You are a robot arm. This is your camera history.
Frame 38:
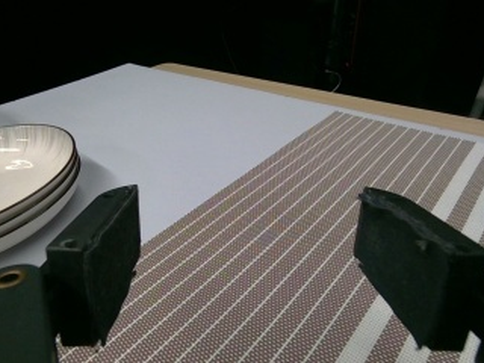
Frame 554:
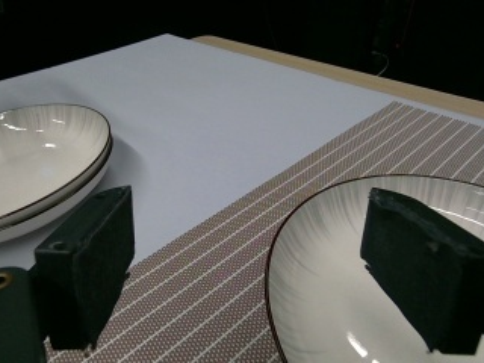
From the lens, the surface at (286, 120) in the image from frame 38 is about 16.3 inches away.
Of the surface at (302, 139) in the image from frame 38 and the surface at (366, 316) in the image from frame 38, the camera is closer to the surface at (366, 316) in the image from frame 38.
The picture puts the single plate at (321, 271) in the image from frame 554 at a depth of 7.7 inches.
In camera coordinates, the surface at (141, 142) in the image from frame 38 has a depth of 15.3 inches.
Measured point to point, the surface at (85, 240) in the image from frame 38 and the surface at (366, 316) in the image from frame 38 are 7.0 inches apart.
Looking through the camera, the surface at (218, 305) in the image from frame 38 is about 8.0 inches away.
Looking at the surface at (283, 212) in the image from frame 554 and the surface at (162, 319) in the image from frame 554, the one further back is the surface at (283, 212) in the image from frame 554.
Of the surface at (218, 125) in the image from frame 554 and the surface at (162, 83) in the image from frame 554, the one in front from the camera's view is the surface at (218, 125) in the image from frame 554.
